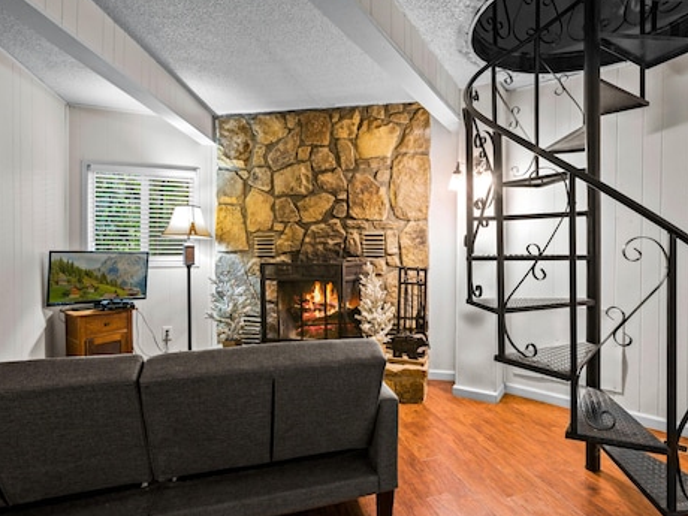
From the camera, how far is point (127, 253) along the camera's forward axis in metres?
4.17

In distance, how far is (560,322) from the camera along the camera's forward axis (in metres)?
3.13

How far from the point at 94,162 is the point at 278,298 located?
2177 mm

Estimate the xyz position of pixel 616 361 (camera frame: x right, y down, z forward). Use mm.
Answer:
(1911, 720, 2847)

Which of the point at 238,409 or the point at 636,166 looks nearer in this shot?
the point at 238,409

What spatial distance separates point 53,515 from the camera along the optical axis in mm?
1520

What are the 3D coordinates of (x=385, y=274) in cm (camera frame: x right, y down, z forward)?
(41, 16, 412)

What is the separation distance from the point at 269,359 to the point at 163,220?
3.43m

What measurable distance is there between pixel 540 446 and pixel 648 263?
140cm

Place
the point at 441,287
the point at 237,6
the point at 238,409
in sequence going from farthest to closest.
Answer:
the point at 441,287 → the point at 237,6 → the point at 238,409

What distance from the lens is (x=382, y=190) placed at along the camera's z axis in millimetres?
4118

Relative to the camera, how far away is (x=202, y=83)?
3666 mm

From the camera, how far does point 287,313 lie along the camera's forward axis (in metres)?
4.43

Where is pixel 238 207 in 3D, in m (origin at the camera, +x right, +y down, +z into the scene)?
(-1.09, -0.54, 4.62)

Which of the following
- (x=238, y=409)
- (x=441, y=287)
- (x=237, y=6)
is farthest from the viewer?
(x=441, y=287)

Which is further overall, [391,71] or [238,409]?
[391,71]

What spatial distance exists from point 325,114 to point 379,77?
1.02 m

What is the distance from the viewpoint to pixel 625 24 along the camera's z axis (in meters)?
2.48

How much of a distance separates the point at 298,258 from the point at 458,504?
9.46 feet

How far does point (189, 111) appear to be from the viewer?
3950 millimetres

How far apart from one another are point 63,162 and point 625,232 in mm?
4758

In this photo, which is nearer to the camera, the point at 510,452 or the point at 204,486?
the point at 204,486

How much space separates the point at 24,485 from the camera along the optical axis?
4.86 feet
